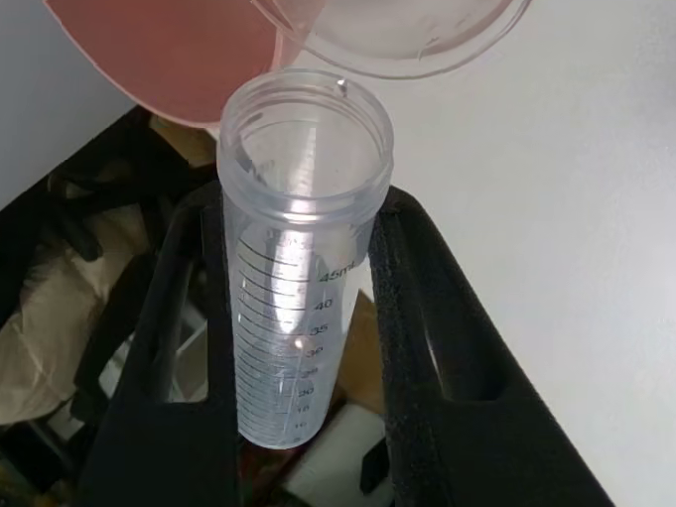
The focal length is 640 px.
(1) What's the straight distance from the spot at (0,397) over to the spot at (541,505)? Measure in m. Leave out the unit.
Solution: 1.111
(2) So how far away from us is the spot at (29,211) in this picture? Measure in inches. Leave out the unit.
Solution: 38.4
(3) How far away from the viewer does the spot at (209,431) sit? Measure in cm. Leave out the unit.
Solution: 7.5
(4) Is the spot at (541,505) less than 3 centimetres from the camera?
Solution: no
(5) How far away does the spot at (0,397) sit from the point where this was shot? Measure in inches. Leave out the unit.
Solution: 39.2
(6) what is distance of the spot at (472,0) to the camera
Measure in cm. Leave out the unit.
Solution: 24.2
